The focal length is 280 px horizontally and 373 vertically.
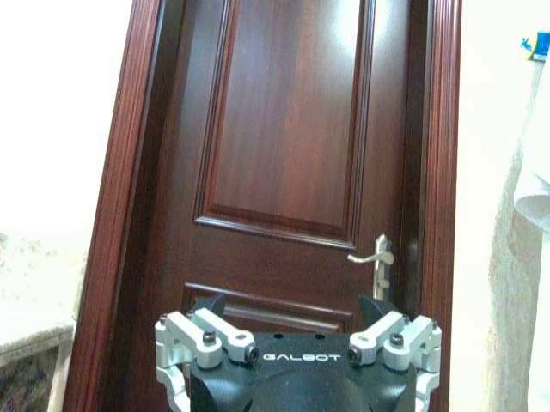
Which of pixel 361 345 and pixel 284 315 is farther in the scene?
pixel 284 315

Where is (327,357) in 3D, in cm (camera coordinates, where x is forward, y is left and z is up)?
(12.9, -2.2, -5.2)

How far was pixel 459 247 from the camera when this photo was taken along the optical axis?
2.134 ft

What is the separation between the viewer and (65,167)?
0.662m

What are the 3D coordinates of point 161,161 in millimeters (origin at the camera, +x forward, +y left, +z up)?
(751, 327, 98)

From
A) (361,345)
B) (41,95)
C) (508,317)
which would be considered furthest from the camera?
(41,95)

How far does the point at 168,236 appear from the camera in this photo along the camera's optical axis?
73.9cm

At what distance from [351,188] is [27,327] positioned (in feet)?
2.440

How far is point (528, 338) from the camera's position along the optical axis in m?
0.626

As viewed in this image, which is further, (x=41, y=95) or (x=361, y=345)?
(x=41, y=95)

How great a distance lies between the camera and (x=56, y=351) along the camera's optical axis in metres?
0.590

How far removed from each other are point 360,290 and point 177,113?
619 millimetres

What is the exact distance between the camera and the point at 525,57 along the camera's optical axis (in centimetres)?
70.6

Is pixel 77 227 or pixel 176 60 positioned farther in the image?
pixel 176 60

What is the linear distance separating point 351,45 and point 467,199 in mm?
442

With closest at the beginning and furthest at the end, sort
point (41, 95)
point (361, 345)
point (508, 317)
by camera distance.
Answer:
point (361, 345), point (508, 317), point (41, 95)

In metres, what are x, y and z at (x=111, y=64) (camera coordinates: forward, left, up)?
(0.697, 0.432, 0.276)

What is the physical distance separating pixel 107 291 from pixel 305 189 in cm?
51.2

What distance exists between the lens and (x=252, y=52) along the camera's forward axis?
802 mm

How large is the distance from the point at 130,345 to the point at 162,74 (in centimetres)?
52.8

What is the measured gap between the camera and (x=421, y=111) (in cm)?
71.4

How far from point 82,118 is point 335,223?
674 mm

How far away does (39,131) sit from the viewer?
2.203 ft
